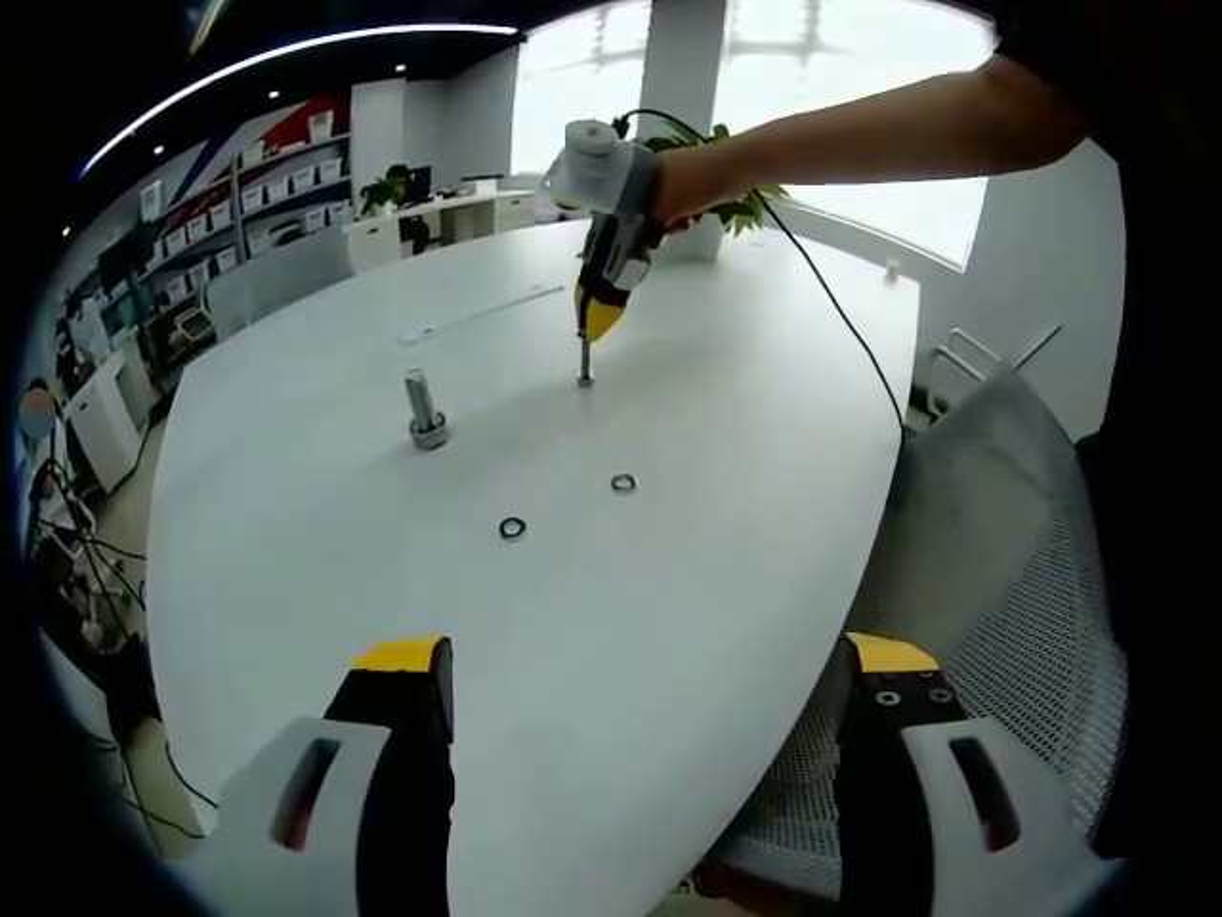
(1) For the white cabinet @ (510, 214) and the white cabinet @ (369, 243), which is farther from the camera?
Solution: The more distant is the white cabinet @ (510, 214).
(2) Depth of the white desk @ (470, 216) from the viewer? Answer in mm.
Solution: It's 2609 millimeters away.
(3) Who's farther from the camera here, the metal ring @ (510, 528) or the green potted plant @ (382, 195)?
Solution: That would be the green potted plant.
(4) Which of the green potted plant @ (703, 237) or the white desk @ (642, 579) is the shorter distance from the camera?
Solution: Should be the white desk.
